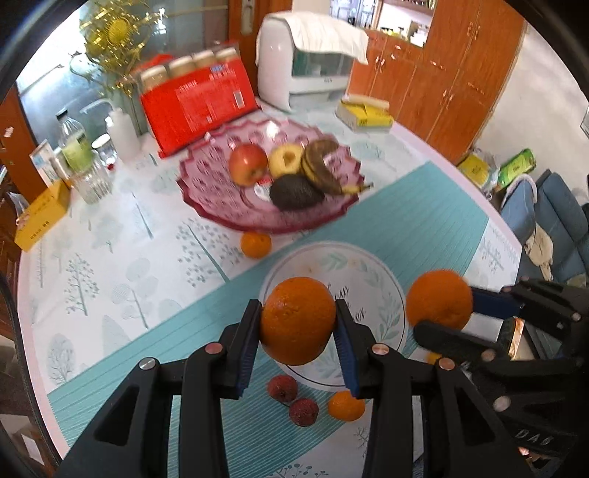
The camera is separated from the spot at 196,139 by 17.4 in.
The tablecloth at 121,257 lies at roughly 11.0 in from the camera.
Seen from the camera, the spot at 355,324 lies at a depth of 3.8 in.
Between the spot at 214,382 and the spot at 187,248, the lens is nearest to the spot at 214,382.
Checking the spot at 346,281 against the spot at 193,138, the one with less depth is the spot at 346,281.
The distance from the camera to the spot at 188,330 comes out to 9.6 in.
